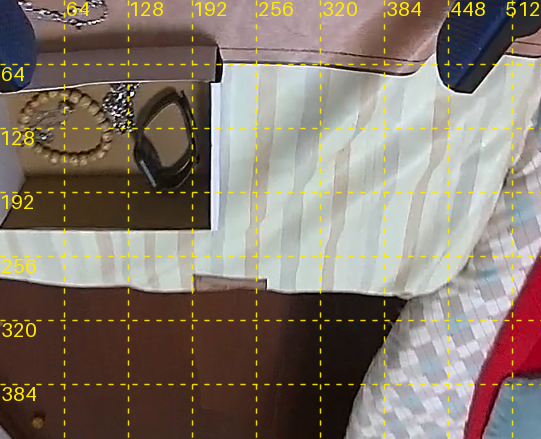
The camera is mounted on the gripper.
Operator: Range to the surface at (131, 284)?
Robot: 19.1 inches
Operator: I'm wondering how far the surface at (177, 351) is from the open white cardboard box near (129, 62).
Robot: 44.6 inches
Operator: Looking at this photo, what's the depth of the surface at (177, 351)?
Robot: 52.0 inches
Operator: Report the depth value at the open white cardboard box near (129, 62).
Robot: 12.1 inches
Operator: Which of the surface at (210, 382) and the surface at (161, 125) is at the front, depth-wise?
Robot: The surface at (161, 125)
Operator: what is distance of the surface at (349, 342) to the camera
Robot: 52.6 inches
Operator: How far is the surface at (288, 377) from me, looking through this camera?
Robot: 56.4 inches
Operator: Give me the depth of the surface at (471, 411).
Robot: 25.9 inches
